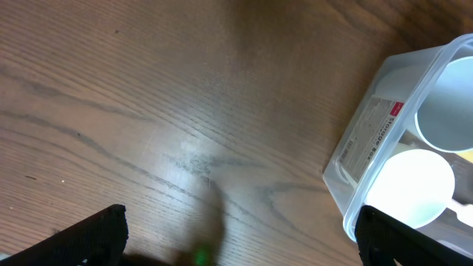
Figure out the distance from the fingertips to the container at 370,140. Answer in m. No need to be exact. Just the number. 0.17
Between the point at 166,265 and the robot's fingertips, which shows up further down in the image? the point at 166,265
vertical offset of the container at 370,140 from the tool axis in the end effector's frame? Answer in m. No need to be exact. down by 0.03
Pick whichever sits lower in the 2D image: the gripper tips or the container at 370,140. the gripper tips
